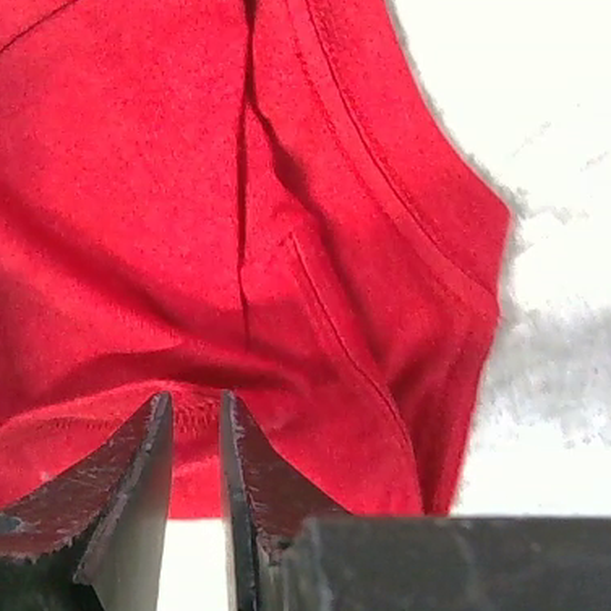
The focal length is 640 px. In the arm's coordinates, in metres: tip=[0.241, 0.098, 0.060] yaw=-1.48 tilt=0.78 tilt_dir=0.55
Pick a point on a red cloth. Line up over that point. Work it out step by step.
Red cloth: pixel (12, 193)
Spot straight below the gripper: (256, 370)
Gap right in the image ≈ -0.085 m
Gap up in the image ≈ 0.052 m
Image right, in the arm's axes = (cos(yaw), sin(yaw)) = (cos(-1.48), sin(-1.48)) = (0.091, -0.996)
Image up, in the arm's axes = (-sin(yaw), cos(yaw)) = (0.996, 0.091)
Move = gap right × image right + gap up × image up = -0.085 × (0.091, -0.996) + 0.052 × (0.996, 0.091) = (0.044, 0.089) m
Goal = tip + move = (0.241, 0.098) + (0.044, 0.089) = (0.285, 0.187) m
Distance to move = √(0.044² + 0.089²) = 0.099 m
Lined up before the move (within 0.02 m)? 0.099 ≥ 0.02, so no
